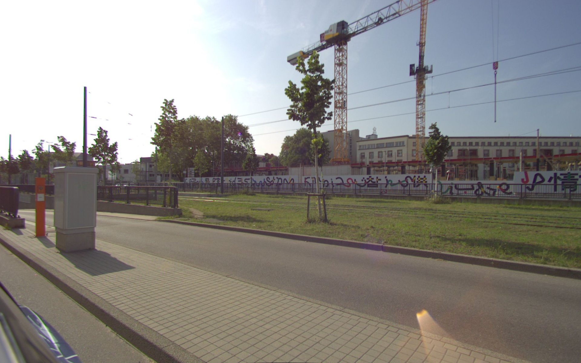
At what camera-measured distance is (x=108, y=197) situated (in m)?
23.4

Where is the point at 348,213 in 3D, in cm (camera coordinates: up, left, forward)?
(-149, -289, 1393)

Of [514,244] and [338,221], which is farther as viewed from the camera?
[338,221]

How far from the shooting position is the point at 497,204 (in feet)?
65.4

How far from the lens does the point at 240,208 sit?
1701 centimetres

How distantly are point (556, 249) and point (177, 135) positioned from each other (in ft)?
55.0

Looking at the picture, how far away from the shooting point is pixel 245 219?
11.6 metres

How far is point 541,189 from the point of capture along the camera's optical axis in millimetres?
28472

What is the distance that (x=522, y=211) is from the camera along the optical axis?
16.5 m

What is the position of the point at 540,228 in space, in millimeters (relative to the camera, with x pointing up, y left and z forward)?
(-1538, -8306, 9861)

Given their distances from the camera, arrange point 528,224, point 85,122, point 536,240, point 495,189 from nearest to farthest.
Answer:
point 536,240
point 528,224
point 85,122
point 495,189

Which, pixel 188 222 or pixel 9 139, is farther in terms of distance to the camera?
pixel 9 139

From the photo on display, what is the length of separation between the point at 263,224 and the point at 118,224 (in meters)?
5.67

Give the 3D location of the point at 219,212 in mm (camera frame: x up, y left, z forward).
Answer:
(-1429, 3079, 13992)

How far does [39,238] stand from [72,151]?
92.0ft

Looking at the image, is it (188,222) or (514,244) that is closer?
(514,244)

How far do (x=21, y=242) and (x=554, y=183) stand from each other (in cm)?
3730

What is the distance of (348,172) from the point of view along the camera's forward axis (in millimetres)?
49599

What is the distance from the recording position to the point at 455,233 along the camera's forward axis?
27.3 feet

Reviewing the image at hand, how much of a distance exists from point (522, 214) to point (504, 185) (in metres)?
23.3

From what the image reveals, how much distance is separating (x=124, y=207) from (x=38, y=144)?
28.0 meters

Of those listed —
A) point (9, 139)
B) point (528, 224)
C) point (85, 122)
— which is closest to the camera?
point (528, 224)

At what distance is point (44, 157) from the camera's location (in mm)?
36050
